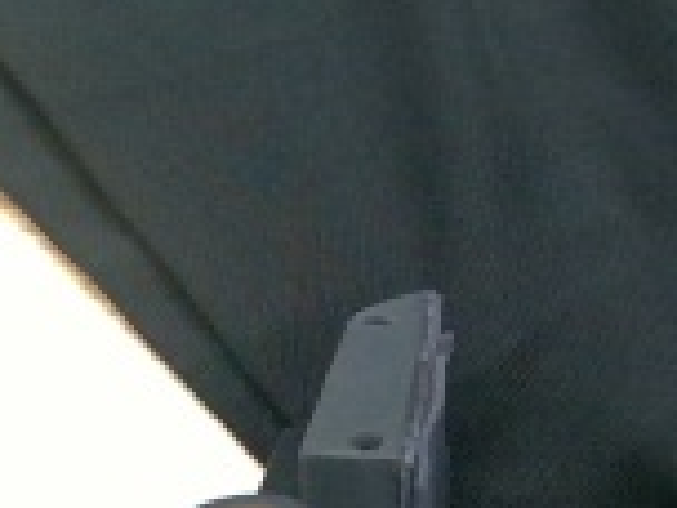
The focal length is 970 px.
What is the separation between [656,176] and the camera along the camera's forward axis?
6.73 inches

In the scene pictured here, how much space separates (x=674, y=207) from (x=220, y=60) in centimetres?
8.2

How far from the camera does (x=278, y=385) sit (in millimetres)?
133

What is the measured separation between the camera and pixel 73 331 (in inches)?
5.45

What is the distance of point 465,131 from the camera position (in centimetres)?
16.7

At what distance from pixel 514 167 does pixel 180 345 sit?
0.06 metres

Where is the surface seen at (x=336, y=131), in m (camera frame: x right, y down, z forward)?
(0.000, -0.020, 0.165)

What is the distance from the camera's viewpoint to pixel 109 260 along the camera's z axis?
0.14 meters

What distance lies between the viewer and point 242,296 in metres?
0.14

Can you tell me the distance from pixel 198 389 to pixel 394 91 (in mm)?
64

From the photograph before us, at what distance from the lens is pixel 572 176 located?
0.17 metres

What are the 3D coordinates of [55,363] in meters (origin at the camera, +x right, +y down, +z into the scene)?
(-0.037, 0.015, 0.135)

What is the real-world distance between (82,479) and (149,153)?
2.08 inches

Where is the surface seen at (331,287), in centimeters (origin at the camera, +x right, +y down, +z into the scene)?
(-0.1, 0.5, 14.7)

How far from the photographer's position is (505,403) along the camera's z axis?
0.464 feet

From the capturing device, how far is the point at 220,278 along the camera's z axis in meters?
0.15
